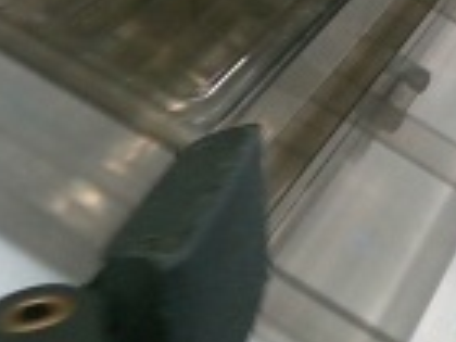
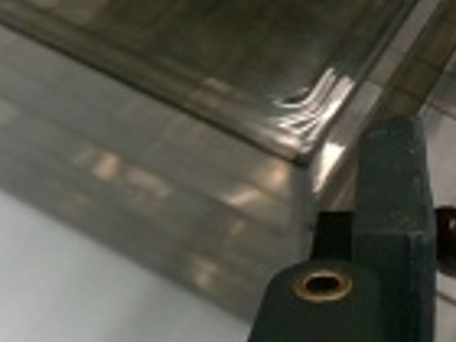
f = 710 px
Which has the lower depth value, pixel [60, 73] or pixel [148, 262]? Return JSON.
{"result": "pixel [60, 73]"}
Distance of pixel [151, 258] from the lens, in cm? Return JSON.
{"result_cm": 23.0}
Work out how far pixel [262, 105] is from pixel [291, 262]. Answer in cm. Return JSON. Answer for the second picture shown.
{"result_cm": 5.0}
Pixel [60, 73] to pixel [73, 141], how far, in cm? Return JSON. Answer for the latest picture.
{"result_cm": 3.0}
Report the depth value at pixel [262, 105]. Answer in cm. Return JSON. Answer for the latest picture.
{"result_cm": 14.4}
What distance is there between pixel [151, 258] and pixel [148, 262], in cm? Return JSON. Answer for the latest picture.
{"result_cm": 0.6}
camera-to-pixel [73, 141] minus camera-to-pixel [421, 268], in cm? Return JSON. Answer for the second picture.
{"result_cm": 11.6}
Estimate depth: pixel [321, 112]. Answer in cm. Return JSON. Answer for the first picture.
{"result_cm": 19.4}
